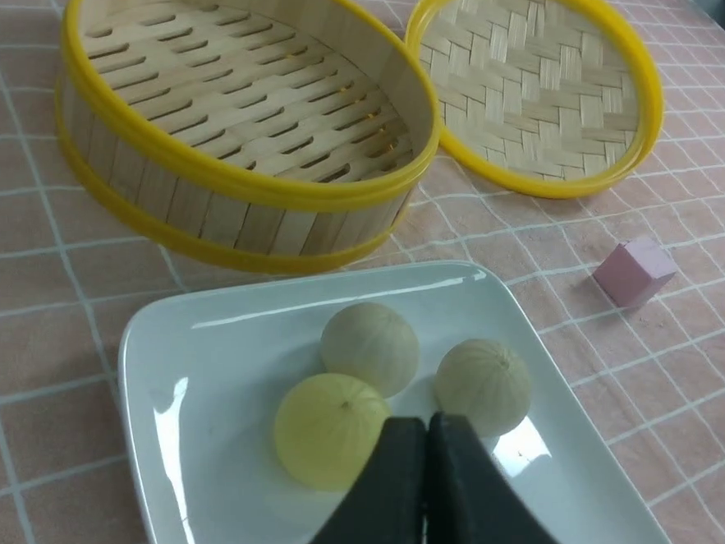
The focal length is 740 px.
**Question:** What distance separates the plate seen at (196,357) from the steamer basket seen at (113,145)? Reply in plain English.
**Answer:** Close to 110 millimeters.

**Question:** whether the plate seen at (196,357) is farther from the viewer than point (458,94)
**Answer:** No.

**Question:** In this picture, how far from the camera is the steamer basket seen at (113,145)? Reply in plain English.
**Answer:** It's 365 millimeters away.

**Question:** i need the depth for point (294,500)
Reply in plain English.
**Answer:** Roughly 328 millimeters from the viewpoint.

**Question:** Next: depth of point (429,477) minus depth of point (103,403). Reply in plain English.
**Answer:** Around -230 millimeters, I think.

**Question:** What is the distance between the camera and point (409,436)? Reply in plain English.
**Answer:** Depth: 105 millimeters.

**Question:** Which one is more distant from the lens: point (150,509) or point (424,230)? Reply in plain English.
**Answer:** Point (424,230) sits farther back.

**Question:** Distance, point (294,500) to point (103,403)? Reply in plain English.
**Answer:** Approximately 92 millimeters.

